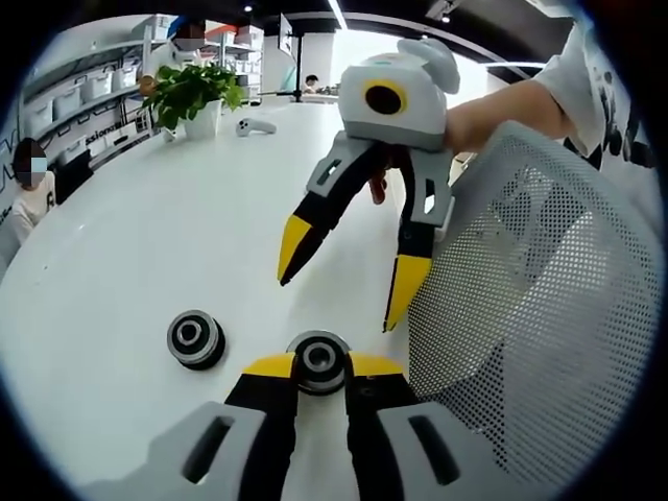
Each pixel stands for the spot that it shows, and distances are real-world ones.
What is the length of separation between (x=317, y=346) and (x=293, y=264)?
0.059 metres

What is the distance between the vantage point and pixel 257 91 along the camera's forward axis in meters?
3.269

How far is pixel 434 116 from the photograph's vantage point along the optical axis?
10.6cm

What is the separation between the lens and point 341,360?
0.123 meters

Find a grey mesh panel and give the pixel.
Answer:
(543, 313)

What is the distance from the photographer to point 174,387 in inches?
4.18

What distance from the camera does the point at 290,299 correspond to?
0.177 metres

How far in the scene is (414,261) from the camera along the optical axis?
129 millimetres

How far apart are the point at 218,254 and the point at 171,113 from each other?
0.656 metres

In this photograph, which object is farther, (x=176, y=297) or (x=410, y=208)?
(x=176, y=297)

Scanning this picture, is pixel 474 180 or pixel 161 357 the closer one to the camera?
pixel 161 357

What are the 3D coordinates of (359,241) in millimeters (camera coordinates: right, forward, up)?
(31, 238, 14)

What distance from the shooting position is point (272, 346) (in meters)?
0.145

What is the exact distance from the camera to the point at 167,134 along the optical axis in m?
0.596

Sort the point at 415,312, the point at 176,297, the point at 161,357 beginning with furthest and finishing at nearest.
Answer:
the point at 415,312 > the point at 176,297 > the point at 161,357

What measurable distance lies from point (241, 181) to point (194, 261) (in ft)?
0.612

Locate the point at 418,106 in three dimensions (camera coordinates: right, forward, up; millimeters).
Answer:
(52, 103, 88)

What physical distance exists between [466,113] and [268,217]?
0.847 ft
